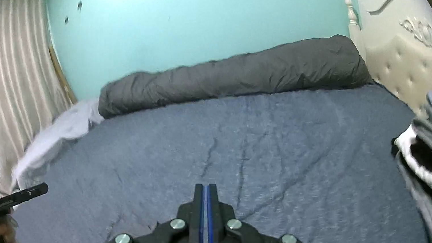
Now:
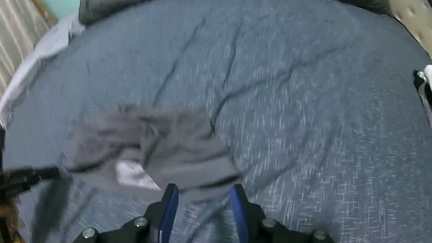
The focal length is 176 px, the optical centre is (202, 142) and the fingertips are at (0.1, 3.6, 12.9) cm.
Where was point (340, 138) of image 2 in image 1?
[319, 235]
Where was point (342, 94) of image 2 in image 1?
[323, 200]
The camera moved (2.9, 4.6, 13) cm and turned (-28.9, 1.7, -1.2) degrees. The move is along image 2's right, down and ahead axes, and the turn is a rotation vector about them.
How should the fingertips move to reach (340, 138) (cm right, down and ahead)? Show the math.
In image 1: (319, 235)
Lens distortion: noticeable, but triangulation still works here
Without the rotation = (319, 235) rotated by (28.9, -1.7, 1.2) degrees = (298, 140)
Disparity in x = 298 - 340 = -42 px
Pixels from centre = 298 - 202 = 96 px
Depth = (focal length × move right - pixels from centre × move ahead) / disparity = (176 × 2.9 - 96 × 13) / (-42) = (510.4 - 1248) / (-42) = -737.6 / (-42) = 17.6 cm
Right of the camera ≈ 17.8 cm
Down from the camera ≈ -0.5 cm
Offset = (right, down, depth) - fingertips = (17.8, -0.5, 17.6) - (0.1, 3.6, 12.9) = (17.7, -4.1, 4.7) cm
Between the fingers? no
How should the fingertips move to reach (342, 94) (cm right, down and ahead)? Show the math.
In image 1: (323, 200)
Lens distortion: too large to triangulate
Estimated depth ≈ 21.2 cm
Right of the camera ≈ 22.8 cm
Down from the camera ≈ -7.8 cm
Offset = (right, down, depth) - fingertips = (22.8, -7.8, 21.2) - (0.1, 3.6, 12.9) = (22.7, -11.4, 8.3) cm
Between the fingers? no
